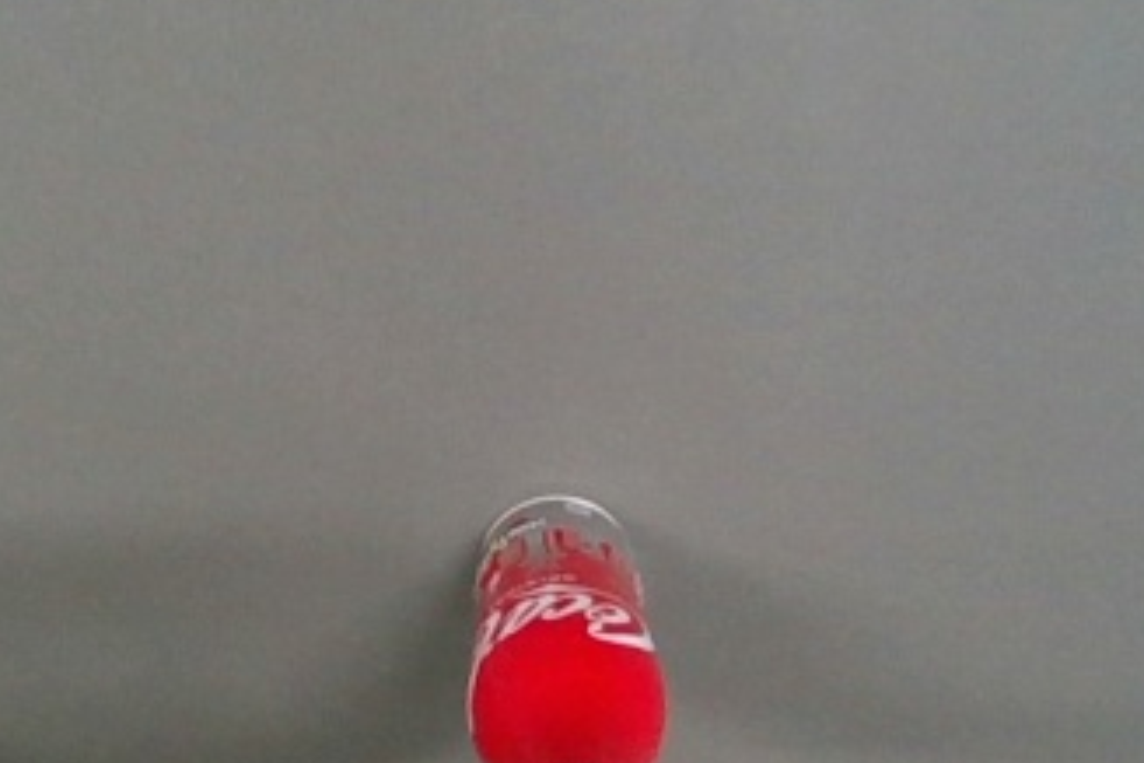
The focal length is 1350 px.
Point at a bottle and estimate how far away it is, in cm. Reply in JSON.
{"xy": [565, 694], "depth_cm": 32.5}
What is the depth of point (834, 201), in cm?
41.3
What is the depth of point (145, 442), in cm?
43.5
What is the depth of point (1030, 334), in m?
0.429
